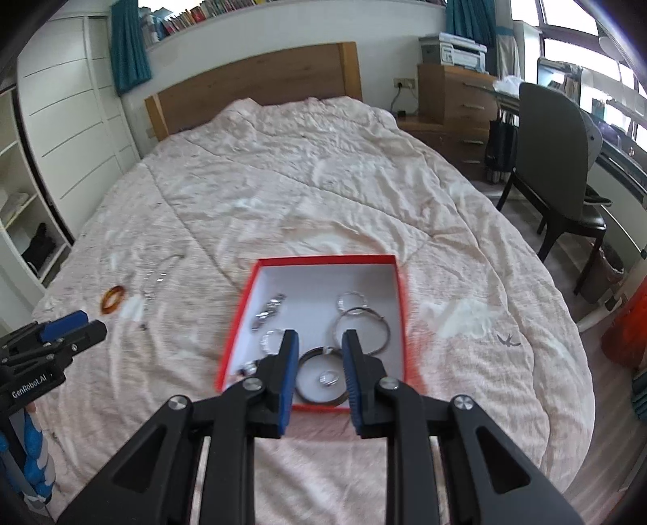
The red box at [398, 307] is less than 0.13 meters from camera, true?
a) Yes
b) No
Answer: b
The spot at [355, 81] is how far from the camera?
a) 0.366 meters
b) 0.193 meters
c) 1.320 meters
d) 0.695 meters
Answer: c
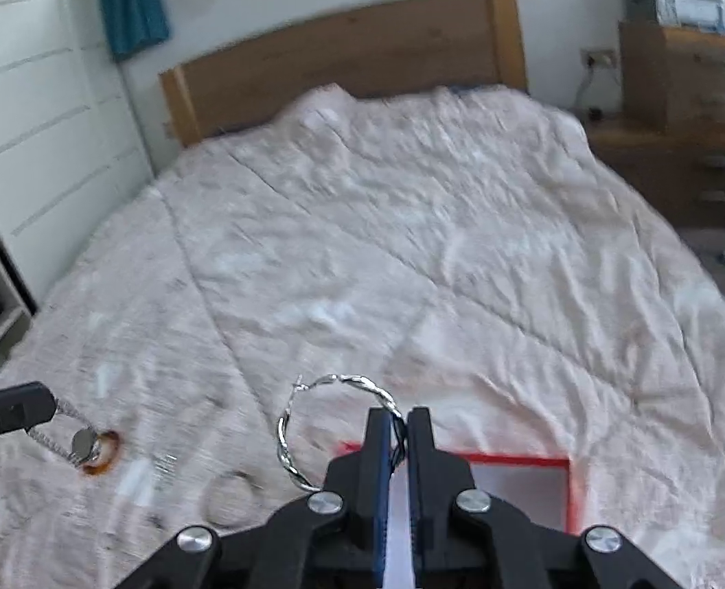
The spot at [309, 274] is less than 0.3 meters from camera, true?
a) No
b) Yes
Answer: a
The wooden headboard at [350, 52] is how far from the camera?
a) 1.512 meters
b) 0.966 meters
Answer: a
